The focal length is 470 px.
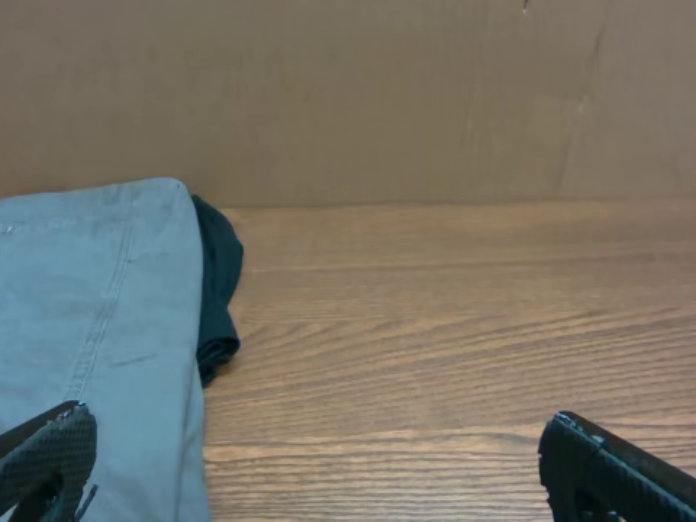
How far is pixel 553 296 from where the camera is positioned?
45.3cm

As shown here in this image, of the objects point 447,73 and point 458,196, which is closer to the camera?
point 447,73

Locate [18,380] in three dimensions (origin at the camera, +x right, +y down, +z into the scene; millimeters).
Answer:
(-208, 76, 283)

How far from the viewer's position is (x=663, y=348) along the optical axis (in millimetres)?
390

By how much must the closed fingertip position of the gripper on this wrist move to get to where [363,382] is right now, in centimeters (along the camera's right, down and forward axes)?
(1.7, 5.4, 25.0)

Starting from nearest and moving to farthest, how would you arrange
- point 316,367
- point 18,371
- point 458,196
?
point 18,371
point 316,367
point 458,196

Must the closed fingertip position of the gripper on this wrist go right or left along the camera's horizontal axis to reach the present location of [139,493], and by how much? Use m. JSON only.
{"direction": "left", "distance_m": 0.098}

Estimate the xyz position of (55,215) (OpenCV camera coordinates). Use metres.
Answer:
(-0.316, -0.049, 0.490)

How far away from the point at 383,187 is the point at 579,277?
25.7cm

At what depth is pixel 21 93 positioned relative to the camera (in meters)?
0.501

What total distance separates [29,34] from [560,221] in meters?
0.640

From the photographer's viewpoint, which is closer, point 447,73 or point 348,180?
point 447,73

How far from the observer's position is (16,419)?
258 millimetres

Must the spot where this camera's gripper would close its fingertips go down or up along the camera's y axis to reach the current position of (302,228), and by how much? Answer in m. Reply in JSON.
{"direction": "up", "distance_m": 0.073}

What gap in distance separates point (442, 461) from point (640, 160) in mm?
551

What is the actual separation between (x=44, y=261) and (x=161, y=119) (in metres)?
0.218

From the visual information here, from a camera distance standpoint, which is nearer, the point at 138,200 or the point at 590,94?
the point at 138,200

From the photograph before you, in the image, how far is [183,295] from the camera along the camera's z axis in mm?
365

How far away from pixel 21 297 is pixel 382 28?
1.443 ft

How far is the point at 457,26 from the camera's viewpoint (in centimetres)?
52.6

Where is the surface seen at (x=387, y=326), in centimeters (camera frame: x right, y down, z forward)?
(3.3, 5.6, 40.4)

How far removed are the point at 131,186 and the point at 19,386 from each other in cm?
32.2

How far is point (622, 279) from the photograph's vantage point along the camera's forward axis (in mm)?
484

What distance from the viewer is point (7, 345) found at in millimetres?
311

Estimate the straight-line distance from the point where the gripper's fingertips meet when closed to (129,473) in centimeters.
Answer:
19.2

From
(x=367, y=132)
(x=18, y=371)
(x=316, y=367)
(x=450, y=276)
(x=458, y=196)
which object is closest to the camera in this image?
(x=18, y=371)

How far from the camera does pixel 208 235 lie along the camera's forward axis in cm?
47.7
